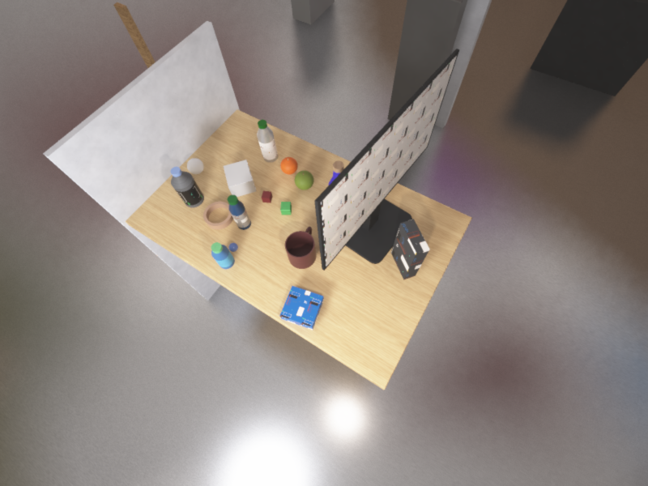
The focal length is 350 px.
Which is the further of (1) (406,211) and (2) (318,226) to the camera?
(1) (406,211)

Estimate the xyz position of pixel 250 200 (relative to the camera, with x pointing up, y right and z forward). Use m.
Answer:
(0.147, -0.254, 1.199)

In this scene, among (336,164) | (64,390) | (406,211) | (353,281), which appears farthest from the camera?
(64,390)

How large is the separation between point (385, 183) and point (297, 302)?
0.414 meters

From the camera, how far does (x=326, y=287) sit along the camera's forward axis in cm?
104.6

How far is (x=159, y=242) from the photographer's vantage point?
1.137 m

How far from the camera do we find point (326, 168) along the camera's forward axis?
1.248m

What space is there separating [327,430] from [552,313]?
52.05 inches

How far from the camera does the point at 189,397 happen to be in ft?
5.658

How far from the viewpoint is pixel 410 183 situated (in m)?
2.257

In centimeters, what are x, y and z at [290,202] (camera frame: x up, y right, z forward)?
(13.6, -11.2, 115.1)

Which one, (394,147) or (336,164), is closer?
(394,147)

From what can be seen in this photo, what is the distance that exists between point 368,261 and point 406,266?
131 mm

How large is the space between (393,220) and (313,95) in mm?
1888

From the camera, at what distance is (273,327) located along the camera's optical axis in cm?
186.6

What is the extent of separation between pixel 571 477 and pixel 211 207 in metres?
1.896

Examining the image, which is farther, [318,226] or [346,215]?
[346,215]

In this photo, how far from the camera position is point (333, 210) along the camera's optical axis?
70.8 cm

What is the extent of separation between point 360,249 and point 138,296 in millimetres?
1496

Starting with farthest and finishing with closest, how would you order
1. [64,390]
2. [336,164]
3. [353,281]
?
[64,390], [353,281], [336,164]

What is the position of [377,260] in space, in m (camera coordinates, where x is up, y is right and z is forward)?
(-0.054, 0.166, 1.069)

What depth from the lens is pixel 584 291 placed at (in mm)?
1893

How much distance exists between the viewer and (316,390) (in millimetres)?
1718
